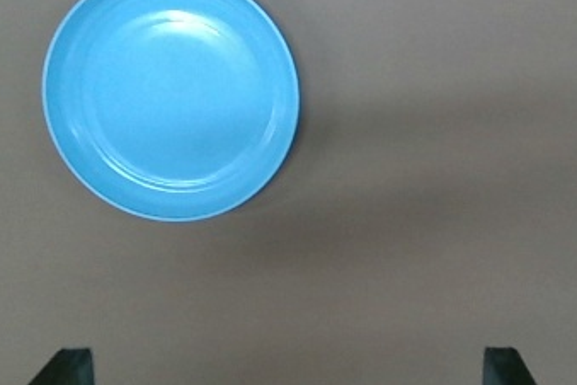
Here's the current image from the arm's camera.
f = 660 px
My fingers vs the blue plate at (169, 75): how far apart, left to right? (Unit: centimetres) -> To be in line with the blue plate at (169, 75), the fingertips should slide 11.9 cm to the left.
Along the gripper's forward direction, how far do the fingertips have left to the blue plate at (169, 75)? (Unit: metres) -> Along the gripper's pointing direction, the blue plate at (169, 75) lies ahead of the fingertips by 0.365 m.
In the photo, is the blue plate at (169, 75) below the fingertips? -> No.
